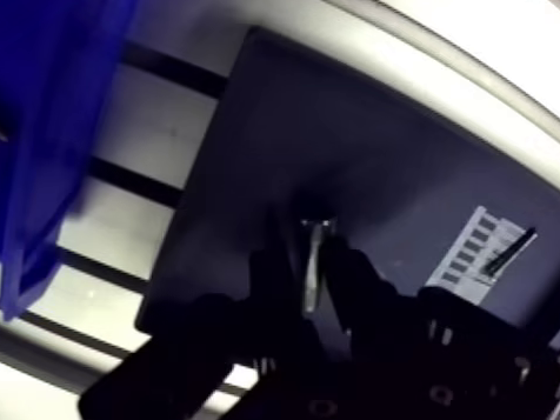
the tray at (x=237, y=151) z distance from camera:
0.167 m
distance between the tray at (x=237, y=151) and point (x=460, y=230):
0.102 m
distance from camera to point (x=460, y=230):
0.187 m
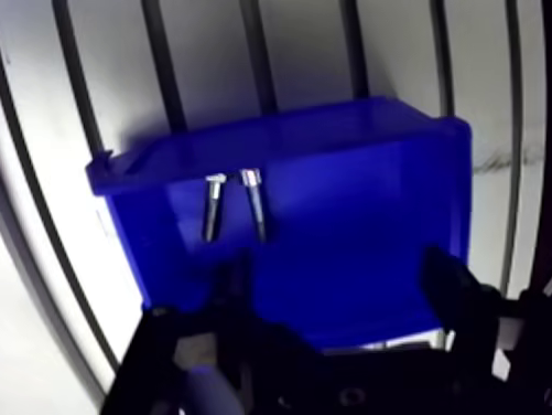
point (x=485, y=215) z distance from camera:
0.253 m
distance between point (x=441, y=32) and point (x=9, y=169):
0.270 m
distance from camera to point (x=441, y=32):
0.213 m
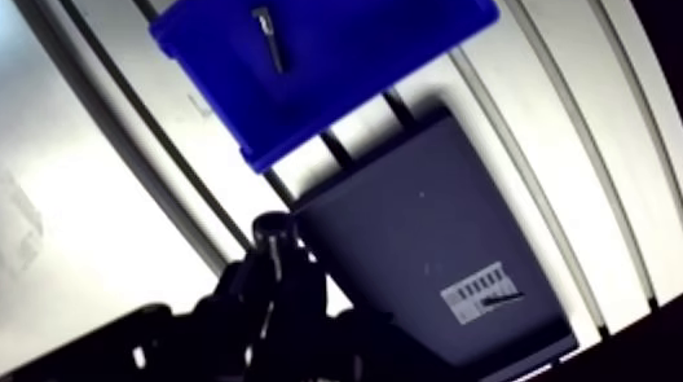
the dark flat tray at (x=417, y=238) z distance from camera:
0.343 m
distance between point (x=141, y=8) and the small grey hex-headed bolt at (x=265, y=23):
0.098 m
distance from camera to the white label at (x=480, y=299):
0.356 m
